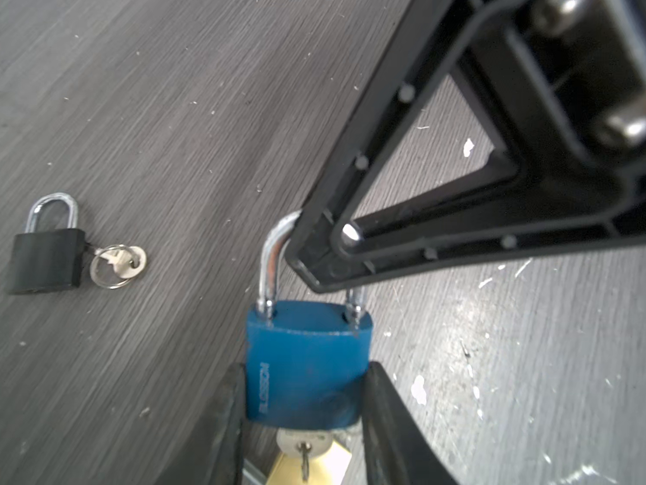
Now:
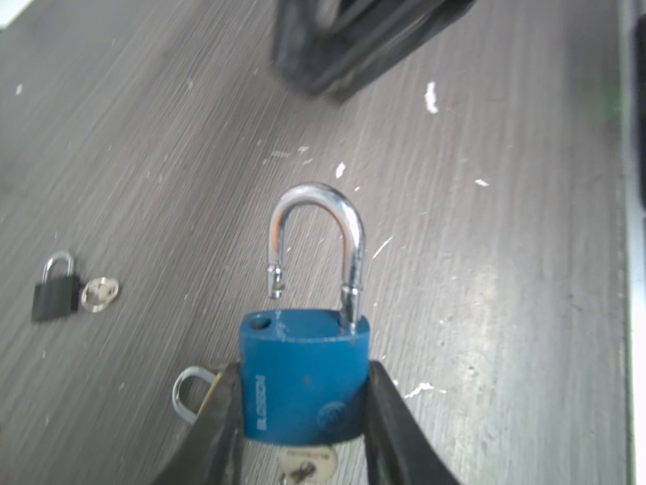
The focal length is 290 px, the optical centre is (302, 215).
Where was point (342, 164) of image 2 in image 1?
[469, 142]
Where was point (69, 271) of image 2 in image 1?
[70, 223]
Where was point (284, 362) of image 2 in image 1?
moved
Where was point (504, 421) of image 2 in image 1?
out of view
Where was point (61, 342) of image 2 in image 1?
[51, 328]
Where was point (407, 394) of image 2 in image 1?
[564, 478]
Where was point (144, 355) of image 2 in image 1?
[182, 367]
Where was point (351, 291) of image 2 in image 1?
moved
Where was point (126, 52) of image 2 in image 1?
out of view
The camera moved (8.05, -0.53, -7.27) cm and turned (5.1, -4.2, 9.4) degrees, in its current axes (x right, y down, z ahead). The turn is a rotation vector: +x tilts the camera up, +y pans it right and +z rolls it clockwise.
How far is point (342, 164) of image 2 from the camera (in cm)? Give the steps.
In image 1: (469, 142)
Lens distortion: small
Without the rotation = (469, 142) rotated by (-5.1, 4.2, -9.4) degrees = (482, 138)
Disparity in x = 482 - 342 = 140 px
Pixels from centre = 482 - 302 = 180 px
Depth = (focal length · move right - pixels from centre · move ahead) / disparity = (290 · 8.05 - 180 · (-7.27)) / 140 = (2334.5 - (-1308.6)) / 140 = 3643.1 / 140 = 26.0 cm
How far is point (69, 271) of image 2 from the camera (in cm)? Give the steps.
In image 1: (70, 223)
Lens distortion: small
Without the rotation = (70, 223) rotated by (-5.1, 4.2, -9.4) degrees = (107, 282)
Disparity in x = 107 - 69 = 38 px
Pixels from centre = 107 - 302 = -195 px
Depth = (focal length · move right - pixels from centre · move ahead) / disparity = (290 · 8.05 - (-195) · (-7.27)) / 38 = (2334.5 - 1417.65) / 38 = 916.85 / 38 = 24.1 cm
